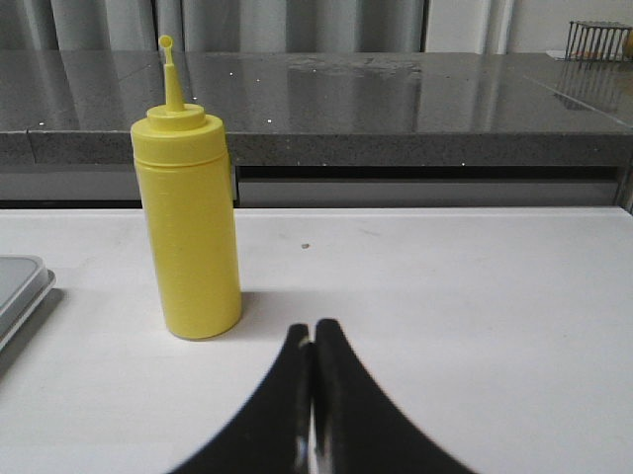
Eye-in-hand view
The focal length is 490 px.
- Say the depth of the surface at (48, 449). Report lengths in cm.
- 29.2 cm.
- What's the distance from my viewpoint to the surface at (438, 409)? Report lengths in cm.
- 32.0 cm.
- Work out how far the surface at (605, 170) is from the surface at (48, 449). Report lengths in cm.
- 62.1 cm.
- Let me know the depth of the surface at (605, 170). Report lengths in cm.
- 58.9 cm.
